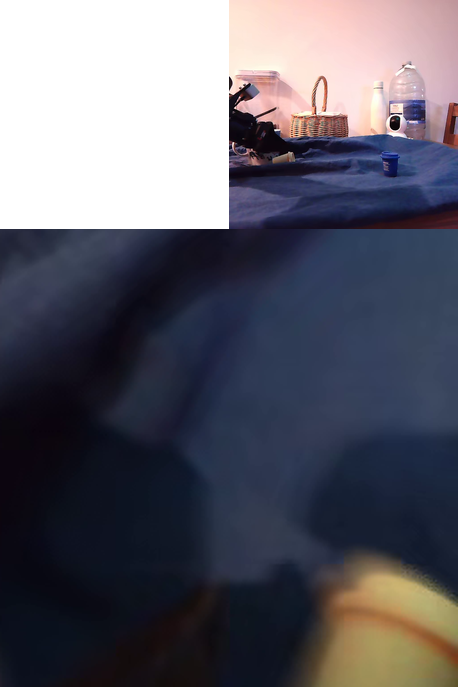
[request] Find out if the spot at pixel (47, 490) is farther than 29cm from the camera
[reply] No.
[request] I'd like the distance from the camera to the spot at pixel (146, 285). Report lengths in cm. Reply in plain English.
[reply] The estimated depth of the spot at pixel (146, 285) from the camera is 19cm.
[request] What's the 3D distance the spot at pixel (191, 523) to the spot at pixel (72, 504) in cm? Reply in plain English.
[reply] Measured in 3D, the distance from the spot at pixel (191, 523) to the spot at pixel (72, 504) is 3cm.
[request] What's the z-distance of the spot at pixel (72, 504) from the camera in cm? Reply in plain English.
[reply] By my estimate, the spot at pixel (72, 504) is 19cm from the camera.
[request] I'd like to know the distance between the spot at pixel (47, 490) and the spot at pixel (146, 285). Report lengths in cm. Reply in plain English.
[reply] The actual distance between the spot at pixel (47, 490) and the spot at pixel (146, 285) is close to 5cm.
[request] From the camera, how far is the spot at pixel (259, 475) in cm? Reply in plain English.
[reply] The z-distance from the camera to the spot at pixel (259, 475) is 20cm.
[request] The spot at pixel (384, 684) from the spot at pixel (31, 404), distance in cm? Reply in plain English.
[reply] Measured point to point, the spot at pixel (384, 684) and the spot at pixel (31, 404) are 9cm apart.
